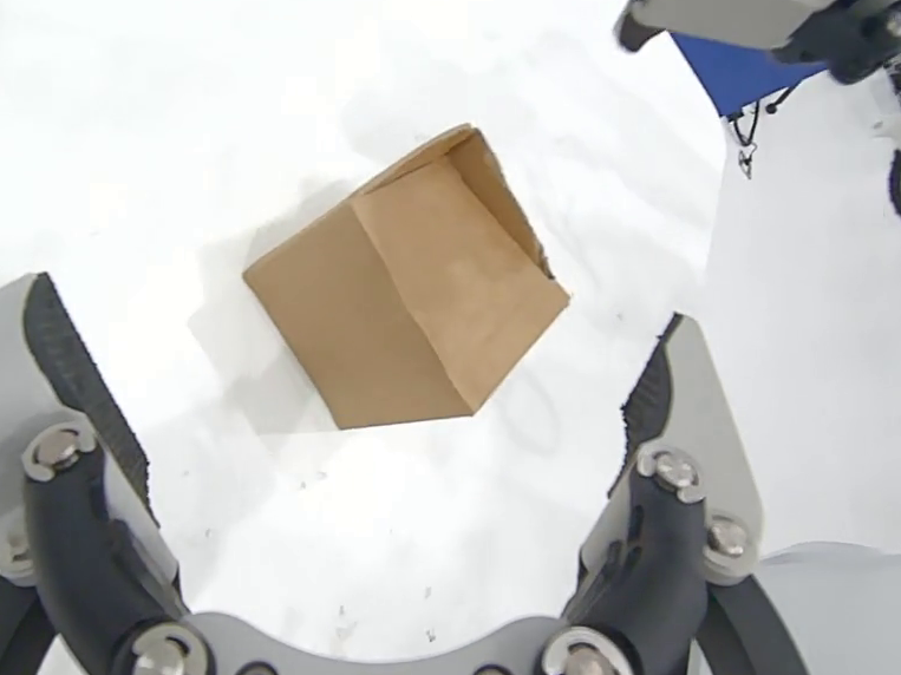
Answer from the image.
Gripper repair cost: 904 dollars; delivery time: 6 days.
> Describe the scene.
A cardboard box with an open end sits on a white surface between the two jaws of a gripper. Part of another grey and black mechanical piece shows at the top right, near a flat coloured item with dark cords.
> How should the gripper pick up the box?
Close the jaws gently on opposite sides of the box so the thin cardboard isn't crushed.
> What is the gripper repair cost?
904 dollars
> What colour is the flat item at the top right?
Blue
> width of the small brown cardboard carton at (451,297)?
10.8 cm.
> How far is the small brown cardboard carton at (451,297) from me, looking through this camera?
19.6 cm.
